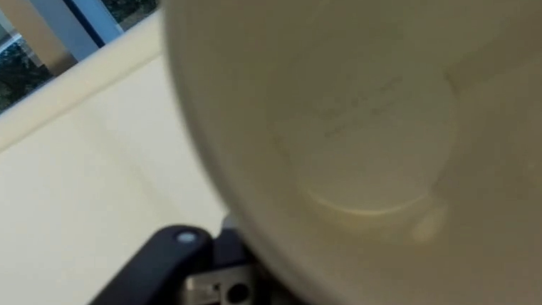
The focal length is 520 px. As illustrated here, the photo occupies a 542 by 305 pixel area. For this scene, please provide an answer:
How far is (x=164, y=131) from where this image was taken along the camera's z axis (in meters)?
0.641

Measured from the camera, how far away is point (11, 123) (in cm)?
69.9

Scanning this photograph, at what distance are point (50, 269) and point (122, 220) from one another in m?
0.188

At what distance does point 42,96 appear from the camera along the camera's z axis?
0.665m

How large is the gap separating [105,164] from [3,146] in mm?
157

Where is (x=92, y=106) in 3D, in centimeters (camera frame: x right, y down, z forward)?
(-22.3, -5.8, 65.1)

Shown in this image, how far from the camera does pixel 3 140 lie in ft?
2.354

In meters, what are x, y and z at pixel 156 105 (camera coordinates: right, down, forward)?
(-0.138, -0.057, 0.625)

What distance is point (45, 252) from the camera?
31.79 inches

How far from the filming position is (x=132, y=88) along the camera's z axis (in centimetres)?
62.2

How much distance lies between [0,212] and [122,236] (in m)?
0.200

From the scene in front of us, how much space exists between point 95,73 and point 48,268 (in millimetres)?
369

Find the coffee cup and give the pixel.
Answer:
(381, 144)

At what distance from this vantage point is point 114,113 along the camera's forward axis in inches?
25.44

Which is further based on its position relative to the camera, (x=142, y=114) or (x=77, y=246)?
(x=77, y=246)

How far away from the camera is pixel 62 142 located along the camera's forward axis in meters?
0.691
